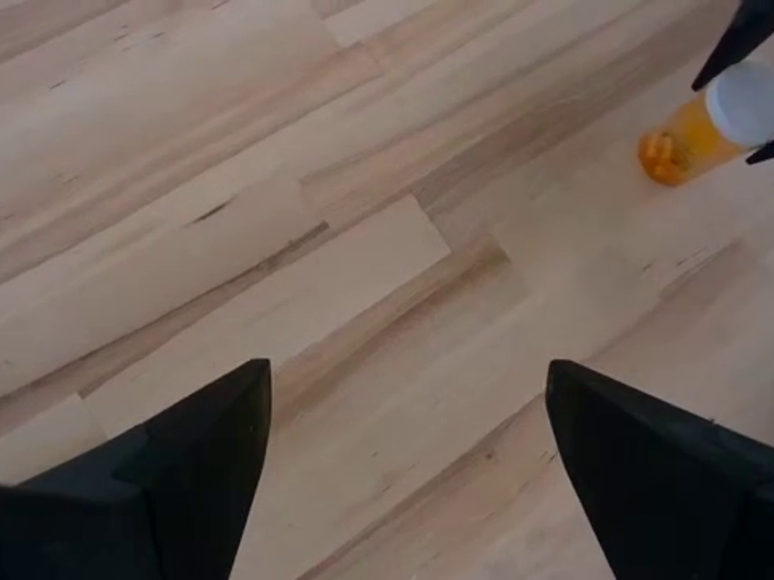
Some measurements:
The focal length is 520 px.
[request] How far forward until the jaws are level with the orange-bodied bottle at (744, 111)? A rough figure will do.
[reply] 18 centimeters
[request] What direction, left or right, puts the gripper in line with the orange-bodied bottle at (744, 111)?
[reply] right
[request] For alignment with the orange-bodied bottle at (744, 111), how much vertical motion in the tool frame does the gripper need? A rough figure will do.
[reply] up: 5 centimeters
